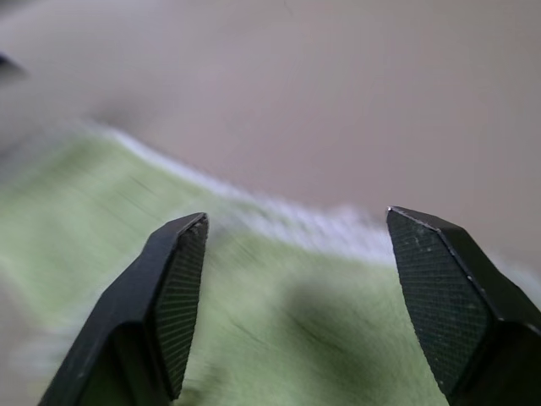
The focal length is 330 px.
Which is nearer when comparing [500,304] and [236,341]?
[500,304]

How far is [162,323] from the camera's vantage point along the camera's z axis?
0.06 m

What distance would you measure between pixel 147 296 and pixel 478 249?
0.224 feet

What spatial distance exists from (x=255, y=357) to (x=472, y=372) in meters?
0.09

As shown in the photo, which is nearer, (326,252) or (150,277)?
(150,277)

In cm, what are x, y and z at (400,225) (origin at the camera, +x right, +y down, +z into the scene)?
(3.8, 0.6, 9.5)

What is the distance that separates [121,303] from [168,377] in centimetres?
1.8

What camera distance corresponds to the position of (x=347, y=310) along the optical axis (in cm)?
14.0

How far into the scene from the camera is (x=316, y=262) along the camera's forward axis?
0.16 meters

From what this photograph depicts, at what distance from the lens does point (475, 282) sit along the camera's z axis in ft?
0.21

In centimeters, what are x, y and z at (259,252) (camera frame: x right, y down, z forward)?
(-0.4, 2.5, 17.1)

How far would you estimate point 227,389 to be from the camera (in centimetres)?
13.2

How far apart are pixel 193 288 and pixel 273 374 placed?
69 mm

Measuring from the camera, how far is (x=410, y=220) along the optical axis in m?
0.09

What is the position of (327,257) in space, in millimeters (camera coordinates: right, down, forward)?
(29, 26, 159)

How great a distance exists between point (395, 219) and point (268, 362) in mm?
79

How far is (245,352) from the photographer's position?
140 mm

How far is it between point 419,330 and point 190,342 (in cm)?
5.6

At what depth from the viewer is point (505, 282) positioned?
0.06 m

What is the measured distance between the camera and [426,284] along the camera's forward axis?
0.08m

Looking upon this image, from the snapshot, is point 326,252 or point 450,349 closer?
point 450,349
